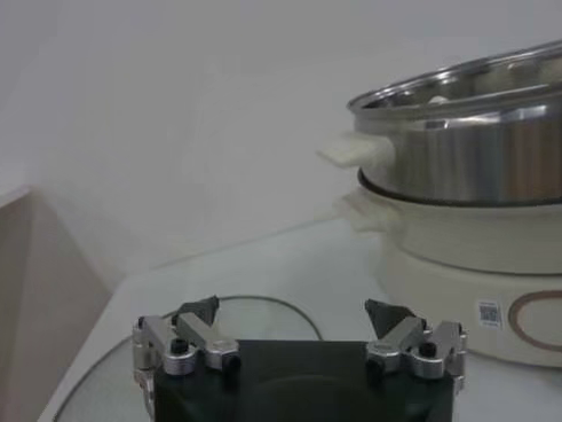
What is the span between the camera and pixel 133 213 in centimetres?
64.9

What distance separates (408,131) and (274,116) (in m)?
0.369

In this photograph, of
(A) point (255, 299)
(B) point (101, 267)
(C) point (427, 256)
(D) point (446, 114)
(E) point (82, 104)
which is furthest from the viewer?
(B) point (101, 267)

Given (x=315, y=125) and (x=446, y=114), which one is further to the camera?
(x=315, y=125)

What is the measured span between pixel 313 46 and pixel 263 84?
95mm

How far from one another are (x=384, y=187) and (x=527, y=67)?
25.2 centimetres

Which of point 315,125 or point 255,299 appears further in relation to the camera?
point 315,125

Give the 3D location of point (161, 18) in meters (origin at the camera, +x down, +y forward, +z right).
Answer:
(-0.284, 0.555, -0.177)

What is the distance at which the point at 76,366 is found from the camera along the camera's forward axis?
467 mm

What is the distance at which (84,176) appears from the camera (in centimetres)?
62.0

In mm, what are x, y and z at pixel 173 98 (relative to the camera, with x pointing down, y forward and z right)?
(-177, 593, -170)

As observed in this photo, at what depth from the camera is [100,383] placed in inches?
16.51

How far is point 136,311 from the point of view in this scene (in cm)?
55.5

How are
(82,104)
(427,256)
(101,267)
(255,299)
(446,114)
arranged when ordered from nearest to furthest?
(446,114)
(427,256)
(255,299)
(82,104)
(101,267)

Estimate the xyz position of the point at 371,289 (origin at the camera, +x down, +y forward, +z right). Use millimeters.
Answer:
(96, 463, 111)

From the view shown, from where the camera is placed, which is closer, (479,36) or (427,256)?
(427,256)

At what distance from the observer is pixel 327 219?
2.224 ft

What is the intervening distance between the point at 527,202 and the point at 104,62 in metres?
0.579

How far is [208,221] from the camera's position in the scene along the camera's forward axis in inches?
26.19

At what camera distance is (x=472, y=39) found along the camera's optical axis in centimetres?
60.0

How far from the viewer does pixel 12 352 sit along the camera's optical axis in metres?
0.714

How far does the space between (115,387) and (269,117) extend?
0.434 meters

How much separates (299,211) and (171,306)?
270mm
